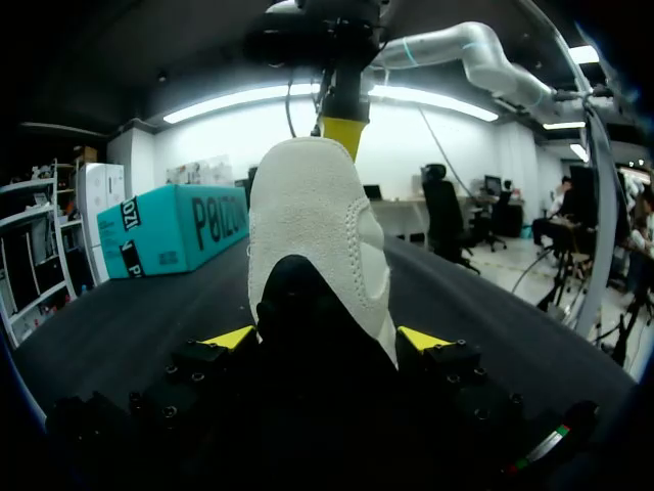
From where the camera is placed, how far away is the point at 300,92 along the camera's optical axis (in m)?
2.490

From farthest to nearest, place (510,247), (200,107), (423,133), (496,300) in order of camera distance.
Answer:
(423,133), (510,247), (200,107), (496,300)

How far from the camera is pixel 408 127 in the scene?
9.798ft

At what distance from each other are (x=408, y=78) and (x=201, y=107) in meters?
3.089

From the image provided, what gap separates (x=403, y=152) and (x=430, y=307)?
3.508 m

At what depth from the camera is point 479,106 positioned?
98.36 inches

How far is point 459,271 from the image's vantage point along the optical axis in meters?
0.233

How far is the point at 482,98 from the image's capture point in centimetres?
242.6

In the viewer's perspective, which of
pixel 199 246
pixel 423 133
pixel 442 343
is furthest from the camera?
pixel 423 133

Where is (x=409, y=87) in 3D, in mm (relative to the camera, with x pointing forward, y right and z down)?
(2351, 1207, -2415)

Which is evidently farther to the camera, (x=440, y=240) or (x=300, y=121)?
(x=300, y=121)

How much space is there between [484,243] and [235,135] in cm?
430.8

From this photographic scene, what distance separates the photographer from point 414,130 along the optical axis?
3006 millimetres

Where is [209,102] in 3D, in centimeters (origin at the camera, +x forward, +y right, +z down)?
(218.4, -166.4, -209.3)

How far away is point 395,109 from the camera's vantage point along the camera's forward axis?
9.544ft

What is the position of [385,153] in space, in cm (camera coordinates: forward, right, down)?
(304.7, 90.5, -150.9)

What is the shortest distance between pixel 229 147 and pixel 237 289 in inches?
131.22

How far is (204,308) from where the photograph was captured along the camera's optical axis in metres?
0.197

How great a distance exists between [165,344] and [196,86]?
3.466 metres

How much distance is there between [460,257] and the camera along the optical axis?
194.8cm

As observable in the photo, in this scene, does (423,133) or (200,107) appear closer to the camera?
(200,107)

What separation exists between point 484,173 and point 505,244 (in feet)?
5.675

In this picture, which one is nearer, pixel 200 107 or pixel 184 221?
pixel 184 221
